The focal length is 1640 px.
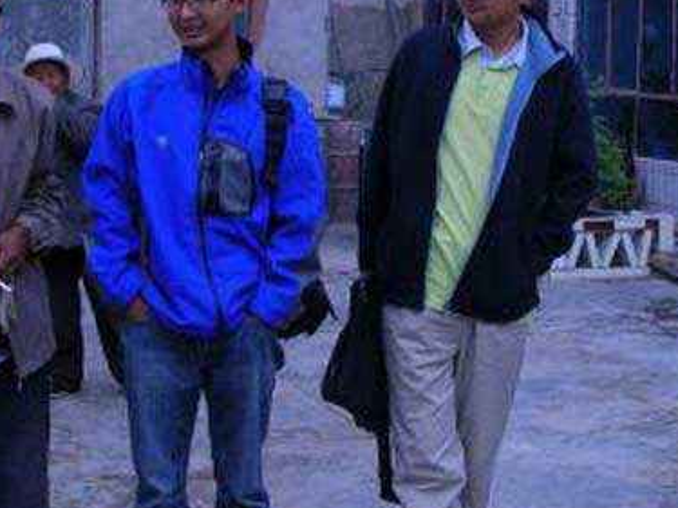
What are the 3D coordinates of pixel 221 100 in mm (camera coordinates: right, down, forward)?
(-281, -369, 3954)

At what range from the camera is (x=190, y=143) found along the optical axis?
3.89 metres

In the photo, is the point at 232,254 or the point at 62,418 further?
the point at 62,418

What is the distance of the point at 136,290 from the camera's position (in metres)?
3.88

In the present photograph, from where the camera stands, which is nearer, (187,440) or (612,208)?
(187,440)

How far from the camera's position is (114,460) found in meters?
6.12

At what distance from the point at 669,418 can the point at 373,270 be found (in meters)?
3.07

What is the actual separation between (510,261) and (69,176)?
318 cm

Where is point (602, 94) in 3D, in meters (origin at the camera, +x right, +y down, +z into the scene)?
(2.35, -1.42, 14.47)

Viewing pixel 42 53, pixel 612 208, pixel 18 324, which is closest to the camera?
pixel 18 324

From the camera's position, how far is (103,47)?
13967 mm

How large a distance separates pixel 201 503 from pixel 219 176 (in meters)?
1.97

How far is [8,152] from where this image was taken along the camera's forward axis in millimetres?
3872

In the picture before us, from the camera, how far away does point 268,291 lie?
3.92 meters

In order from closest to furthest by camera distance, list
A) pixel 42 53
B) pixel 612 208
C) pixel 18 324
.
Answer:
pixel 18 324, pixel 42 53, pixel 612 208

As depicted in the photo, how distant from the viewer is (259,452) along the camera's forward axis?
13.4 ft

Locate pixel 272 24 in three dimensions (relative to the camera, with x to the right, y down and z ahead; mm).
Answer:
(-591, -2037, 14595)

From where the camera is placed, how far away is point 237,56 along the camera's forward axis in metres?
4.02

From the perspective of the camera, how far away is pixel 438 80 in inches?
161

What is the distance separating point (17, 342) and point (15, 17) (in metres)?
10.4

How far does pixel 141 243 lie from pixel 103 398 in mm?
3326

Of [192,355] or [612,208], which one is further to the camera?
[612,208]

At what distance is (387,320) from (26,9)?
10.3 metres
